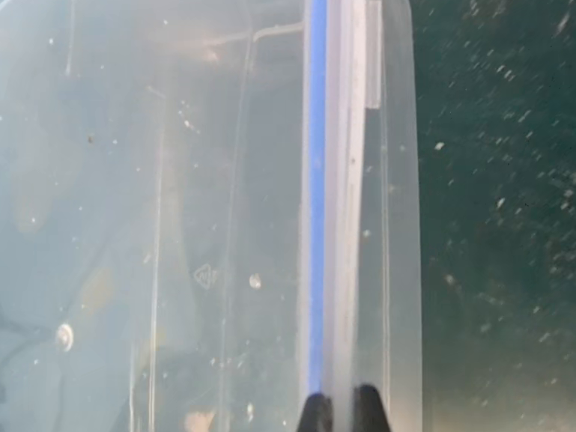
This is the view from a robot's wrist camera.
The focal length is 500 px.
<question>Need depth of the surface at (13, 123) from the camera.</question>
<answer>roughly 17 centimeters</answer>
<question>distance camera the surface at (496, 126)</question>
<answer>roughly 16 centimeters</answer>
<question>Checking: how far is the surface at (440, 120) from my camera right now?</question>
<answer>roughly 17 centimeters</answer>
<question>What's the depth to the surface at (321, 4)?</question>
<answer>roughly 10 centimeters</answer>
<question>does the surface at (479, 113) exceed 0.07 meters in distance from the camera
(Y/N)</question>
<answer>Y</answer>
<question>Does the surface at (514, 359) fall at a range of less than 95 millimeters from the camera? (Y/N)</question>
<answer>N</answer>
